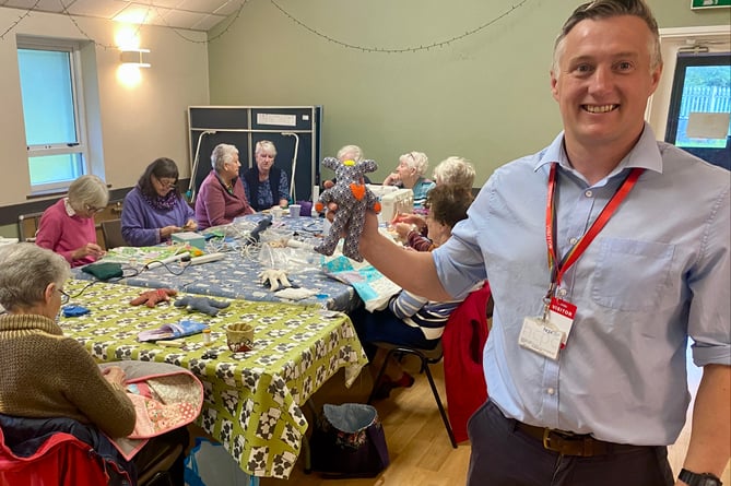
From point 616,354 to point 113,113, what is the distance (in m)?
5.33

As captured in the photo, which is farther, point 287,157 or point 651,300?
point 287,157

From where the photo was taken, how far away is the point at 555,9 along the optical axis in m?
4.95

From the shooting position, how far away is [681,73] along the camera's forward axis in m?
4.52

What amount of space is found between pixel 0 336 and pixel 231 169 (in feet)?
9.69

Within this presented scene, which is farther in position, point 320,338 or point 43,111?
point 43,111

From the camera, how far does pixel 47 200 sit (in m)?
4.79

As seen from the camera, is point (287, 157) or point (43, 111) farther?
point (287, 157)

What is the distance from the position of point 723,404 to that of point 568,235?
0.37 m

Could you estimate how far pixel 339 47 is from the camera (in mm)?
5836

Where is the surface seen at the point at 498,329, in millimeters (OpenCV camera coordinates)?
(272, 176, 1177)

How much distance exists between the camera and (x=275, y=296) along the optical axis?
98.7 inches

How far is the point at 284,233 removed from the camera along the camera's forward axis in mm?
3615

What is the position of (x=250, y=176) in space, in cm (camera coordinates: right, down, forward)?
(-100, -58, 502)

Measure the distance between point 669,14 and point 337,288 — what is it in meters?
3.69

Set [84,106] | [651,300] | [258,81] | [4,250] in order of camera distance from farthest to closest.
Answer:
[258,81] → [84,106] → [4,250] → [651,300]

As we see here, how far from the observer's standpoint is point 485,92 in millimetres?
5320

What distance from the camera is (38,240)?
322 centimetres

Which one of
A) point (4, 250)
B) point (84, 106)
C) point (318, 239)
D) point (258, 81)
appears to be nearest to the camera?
point (4, 250)

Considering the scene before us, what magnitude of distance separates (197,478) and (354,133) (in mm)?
4330

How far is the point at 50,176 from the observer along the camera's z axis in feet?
16.8

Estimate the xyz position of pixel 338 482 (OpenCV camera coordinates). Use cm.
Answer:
(-11, 100, 242)

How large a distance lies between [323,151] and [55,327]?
4708 millimetres
